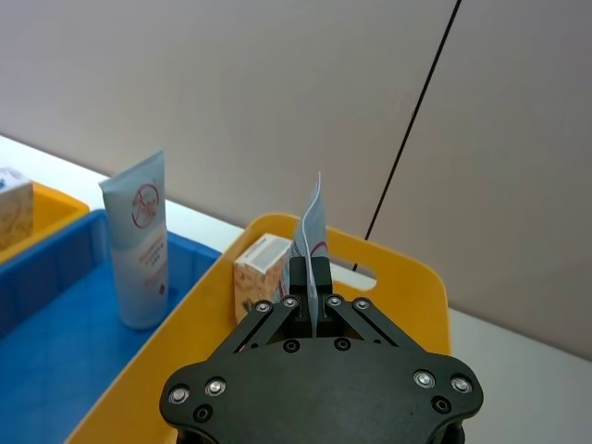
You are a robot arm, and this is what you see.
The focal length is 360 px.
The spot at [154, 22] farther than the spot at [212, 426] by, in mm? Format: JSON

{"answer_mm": 321}

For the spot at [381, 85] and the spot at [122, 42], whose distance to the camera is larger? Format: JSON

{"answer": "spot at [122, 42]"}

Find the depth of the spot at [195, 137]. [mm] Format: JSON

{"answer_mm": 470}

